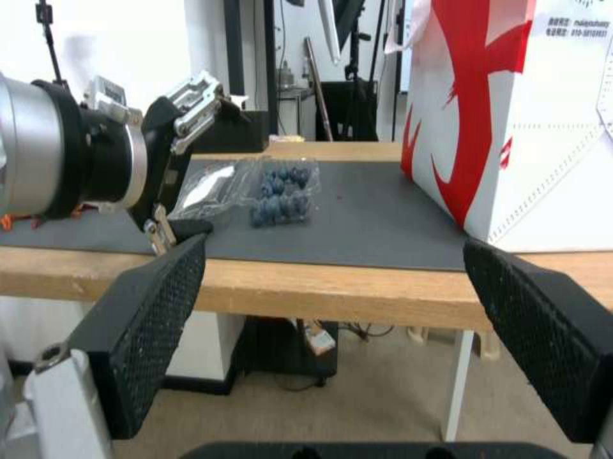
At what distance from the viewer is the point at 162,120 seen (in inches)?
10.73

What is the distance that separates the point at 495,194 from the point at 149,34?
93.8cm

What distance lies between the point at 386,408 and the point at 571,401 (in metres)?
1.194

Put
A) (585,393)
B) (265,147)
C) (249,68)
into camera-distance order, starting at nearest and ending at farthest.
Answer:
1. (585,393)
2. (265,147)
3. (249,68)

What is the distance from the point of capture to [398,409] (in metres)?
1.141

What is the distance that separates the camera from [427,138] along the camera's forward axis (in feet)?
1.378

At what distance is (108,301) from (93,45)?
1.079 meters

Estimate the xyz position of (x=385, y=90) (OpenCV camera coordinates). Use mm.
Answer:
(673, -908, 2662)

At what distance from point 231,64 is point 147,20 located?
0.819ft

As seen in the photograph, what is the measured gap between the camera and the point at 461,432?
42.04 inches

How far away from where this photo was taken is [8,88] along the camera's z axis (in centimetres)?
18.2

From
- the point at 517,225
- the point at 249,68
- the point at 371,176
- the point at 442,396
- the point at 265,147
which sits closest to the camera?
the point at 517,225

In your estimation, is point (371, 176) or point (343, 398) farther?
point (343, 398)

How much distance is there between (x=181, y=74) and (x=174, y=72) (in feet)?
0.071

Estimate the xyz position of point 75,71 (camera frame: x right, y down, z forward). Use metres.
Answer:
(-0.694, -0.358, 0.915)

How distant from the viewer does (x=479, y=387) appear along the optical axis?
4.003ft

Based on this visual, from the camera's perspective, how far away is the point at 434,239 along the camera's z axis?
341mm

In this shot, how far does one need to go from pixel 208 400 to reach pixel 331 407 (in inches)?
18.77

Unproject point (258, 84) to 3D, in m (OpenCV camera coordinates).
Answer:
(-0.238, -0.532, 1.501)

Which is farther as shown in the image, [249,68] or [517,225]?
[249,68]

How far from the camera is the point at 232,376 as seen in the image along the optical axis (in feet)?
4.112

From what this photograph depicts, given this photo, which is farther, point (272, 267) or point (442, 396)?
point (442, 396)

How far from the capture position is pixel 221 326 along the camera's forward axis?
1.193 meters
